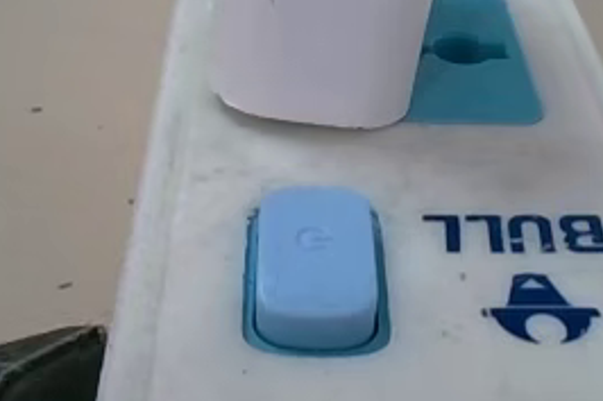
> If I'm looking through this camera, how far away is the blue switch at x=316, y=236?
3.2 inches
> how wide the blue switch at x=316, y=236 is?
0.5 inches
